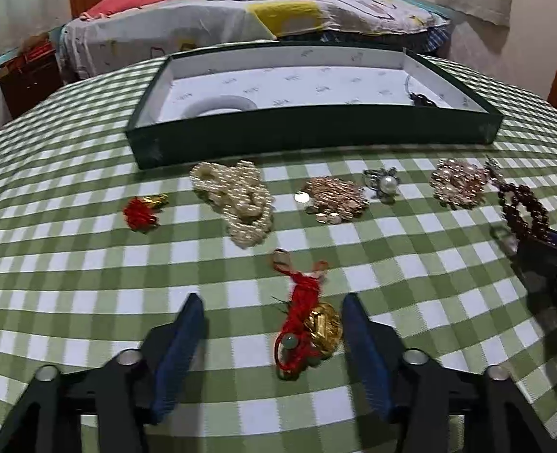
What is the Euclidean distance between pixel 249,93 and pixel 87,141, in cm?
17.1 cm
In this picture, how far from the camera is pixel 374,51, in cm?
34.1 cm
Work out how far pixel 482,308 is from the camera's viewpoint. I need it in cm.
12.1 cm
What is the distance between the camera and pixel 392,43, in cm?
88.9 cm
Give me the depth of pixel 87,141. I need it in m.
0.237 m
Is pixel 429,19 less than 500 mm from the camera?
No
